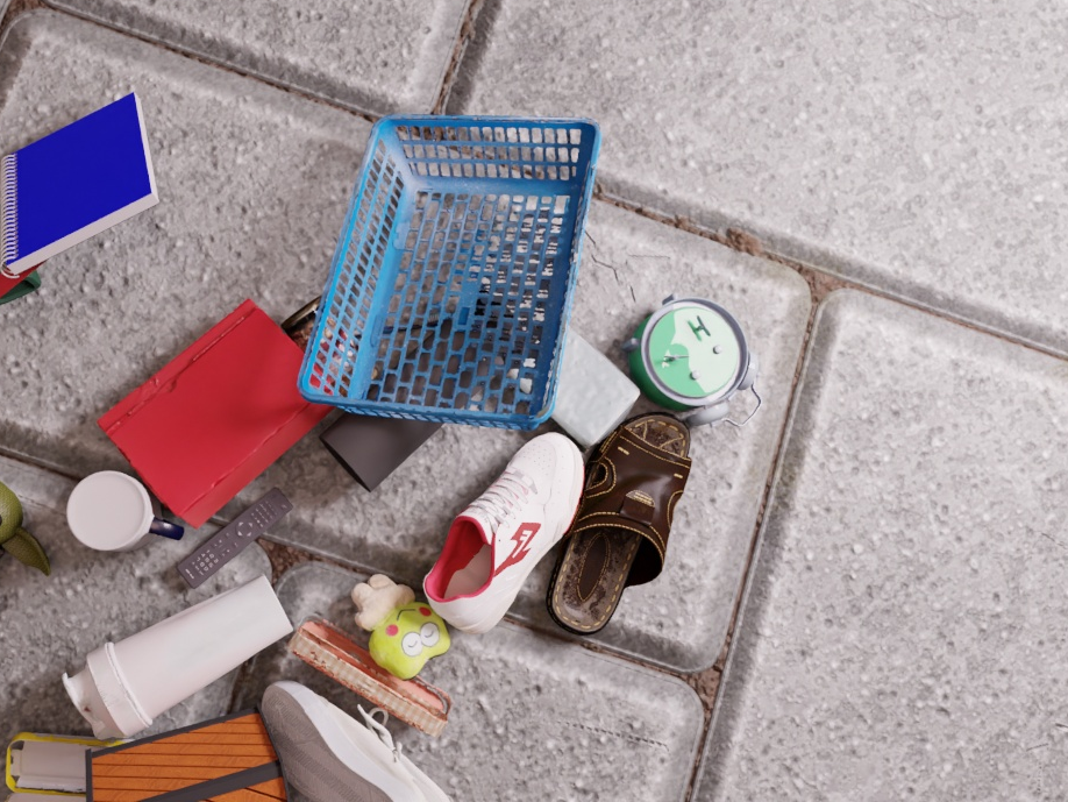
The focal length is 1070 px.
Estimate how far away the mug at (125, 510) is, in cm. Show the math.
Edges: (69, 528), (184, 528)
True span across the line of sight ≈ 11.8 cm
Apparent span = 184 - 69 = 115 px
Distance from the camera = focal length × true span / apparent span = 1070 × 11.8 / 115 = 109.8 cm
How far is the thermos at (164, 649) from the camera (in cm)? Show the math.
Edges: (78, 711), (277, 595)
True span across the line of sight ≈ 23.5 cm
Apparent span = √((277 - 78)² + (711 - 595)²) = 230 px
Distance from the camera = focal length × true span / apparent span = 1070 × 23.5 / 230 = 109.3 cm
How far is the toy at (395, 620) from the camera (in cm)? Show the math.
Edges: (358, 583), (423, 667)
True span across the line of sight ≈ 11.3 cm
Apparent span = √((423 - 358)² + (667 - 583)²) = 106 px
Distance from the camera = focal length × true span / apparent span = 1070 × 11.3 / 106 = 114.1 cm
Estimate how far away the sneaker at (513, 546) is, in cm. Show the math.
Edges: (573, 443), (442, 618)
True span across the line of sight ≈ 23.1 cm
Apparent span = √((573 - 442)² + (618 - 443)²) = 219 px
Distance from the camera = focal length × true span / apparent span = 1070 × 23.1 / 219 = 112.9 cm
